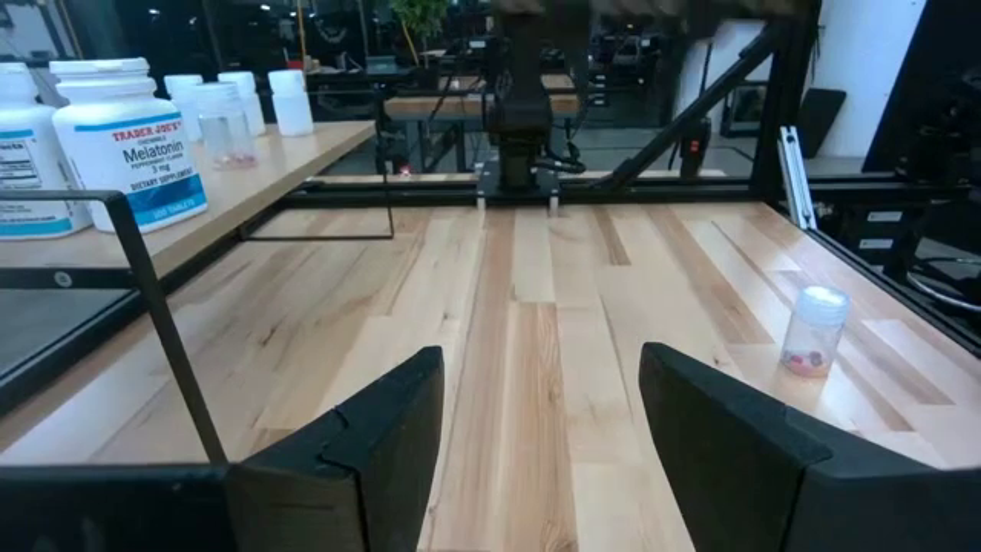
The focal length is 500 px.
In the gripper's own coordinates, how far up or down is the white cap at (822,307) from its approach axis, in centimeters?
8 centimeters down.
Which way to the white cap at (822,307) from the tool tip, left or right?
Right.
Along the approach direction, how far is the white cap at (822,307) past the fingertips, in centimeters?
~23 centimeters.
